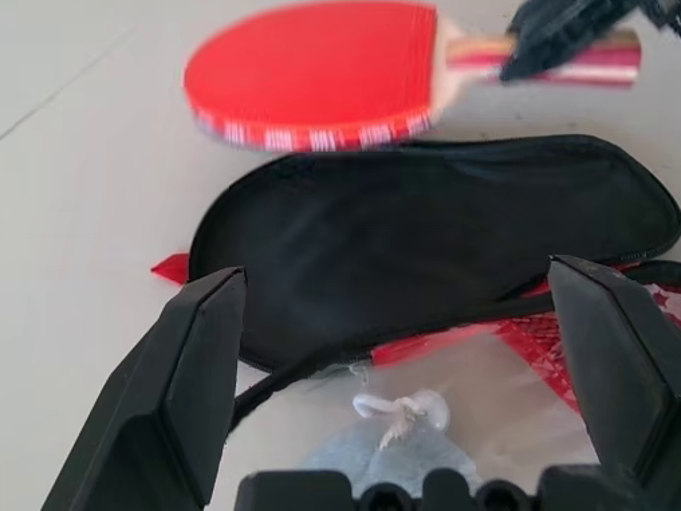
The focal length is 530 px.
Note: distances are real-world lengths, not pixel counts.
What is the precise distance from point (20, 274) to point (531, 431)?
0.32 metres

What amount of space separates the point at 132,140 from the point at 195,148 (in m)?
0.06

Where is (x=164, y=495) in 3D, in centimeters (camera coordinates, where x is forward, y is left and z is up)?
(8.3, 2.7, -3.7)

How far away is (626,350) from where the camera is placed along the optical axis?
0.275 feet

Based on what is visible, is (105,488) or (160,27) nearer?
(105,488)

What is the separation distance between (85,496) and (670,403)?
0.08 m

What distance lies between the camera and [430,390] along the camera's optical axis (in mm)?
238

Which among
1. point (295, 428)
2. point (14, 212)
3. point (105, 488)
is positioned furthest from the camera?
point (14, 212)

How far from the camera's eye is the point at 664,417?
73mm

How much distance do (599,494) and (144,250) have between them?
1.073ft

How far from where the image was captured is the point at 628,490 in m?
0.06

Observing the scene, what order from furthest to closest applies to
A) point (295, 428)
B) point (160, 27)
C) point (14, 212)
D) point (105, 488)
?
point (160, 27)
point (14, 212)
point (295, 428)
point (105, 488)

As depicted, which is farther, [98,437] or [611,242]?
[611,242]

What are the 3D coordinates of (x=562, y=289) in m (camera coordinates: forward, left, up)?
(0.112, -0.047, -0.007)

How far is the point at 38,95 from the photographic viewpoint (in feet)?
1.57

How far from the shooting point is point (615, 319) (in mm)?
89

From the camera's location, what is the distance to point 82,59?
1.670ft

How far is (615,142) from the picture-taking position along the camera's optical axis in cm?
34.7

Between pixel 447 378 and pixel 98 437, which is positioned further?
pixel 447 378

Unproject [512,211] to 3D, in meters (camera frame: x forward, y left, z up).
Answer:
(0.314, -0.103, 0.026)

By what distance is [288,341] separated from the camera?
0.922 ft

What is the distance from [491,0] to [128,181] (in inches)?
13.94

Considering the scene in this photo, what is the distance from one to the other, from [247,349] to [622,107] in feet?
1.00
